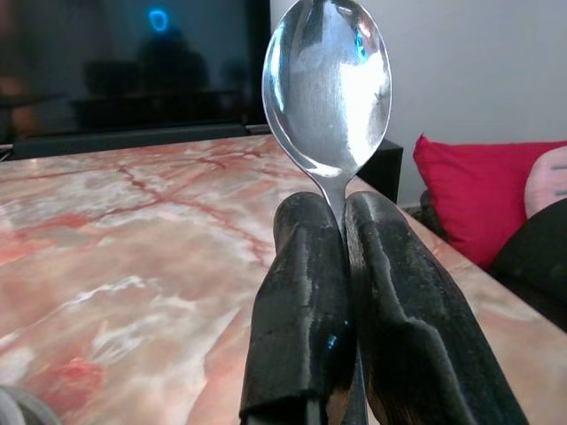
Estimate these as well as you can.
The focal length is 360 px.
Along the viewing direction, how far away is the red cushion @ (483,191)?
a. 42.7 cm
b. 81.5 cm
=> b.
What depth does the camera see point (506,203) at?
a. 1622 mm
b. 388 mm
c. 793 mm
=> c.
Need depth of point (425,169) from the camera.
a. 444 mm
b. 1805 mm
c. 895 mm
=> c.
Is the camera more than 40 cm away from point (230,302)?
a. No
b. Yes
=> a.
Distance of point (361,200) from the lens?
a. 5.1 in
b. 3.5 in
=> b.
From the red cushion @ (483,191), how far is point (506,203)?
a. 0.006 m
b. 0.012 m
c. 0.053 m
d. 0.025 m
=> c.
